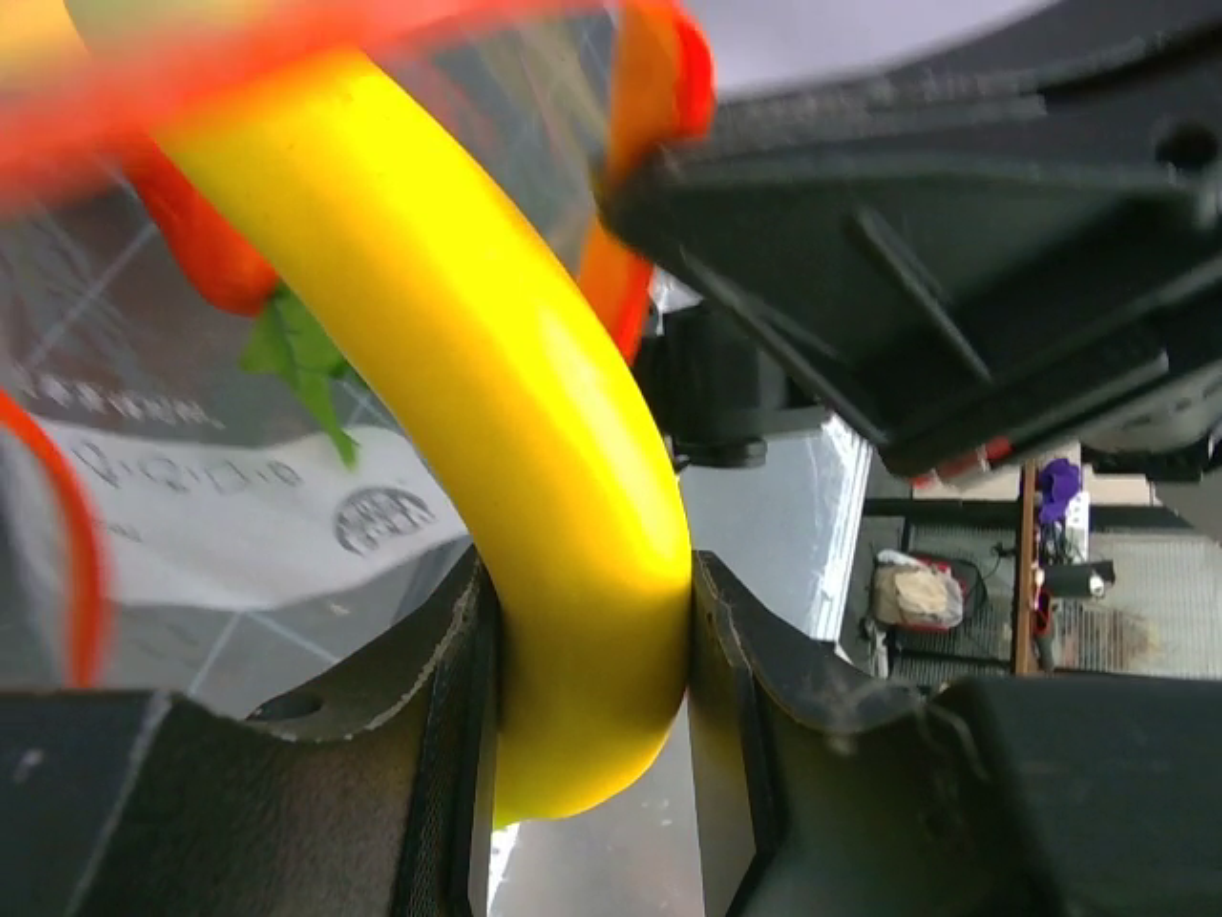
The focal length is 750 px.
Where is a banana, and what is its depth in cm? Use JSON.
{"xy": [455, 314], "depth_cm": 9.7}
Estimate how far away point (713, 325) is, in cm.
38.1
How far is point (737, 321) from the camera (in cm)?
11.9
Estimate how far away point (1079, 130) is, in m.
0.10
